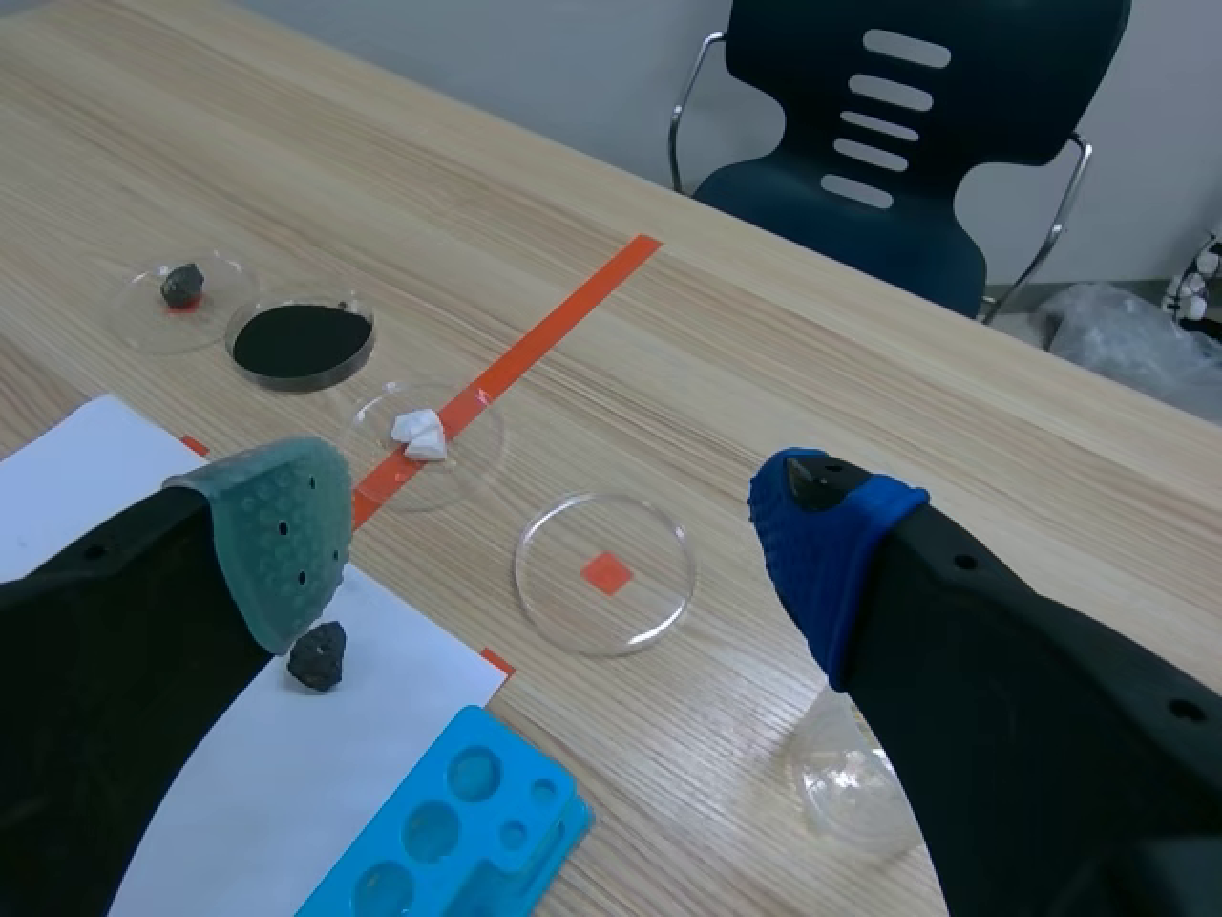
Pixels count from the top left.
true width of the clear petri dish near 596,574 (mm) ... 93
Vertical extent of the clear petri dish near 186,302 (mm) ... 20
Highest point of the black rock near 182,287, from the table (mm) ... 20
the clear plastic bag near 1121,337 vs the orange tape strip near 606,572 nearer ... orange tape strip
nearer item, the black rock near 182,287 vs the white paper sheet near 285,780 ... white paper sheet
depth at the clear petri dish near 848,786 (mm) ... 324
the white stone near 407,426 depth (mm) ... 418
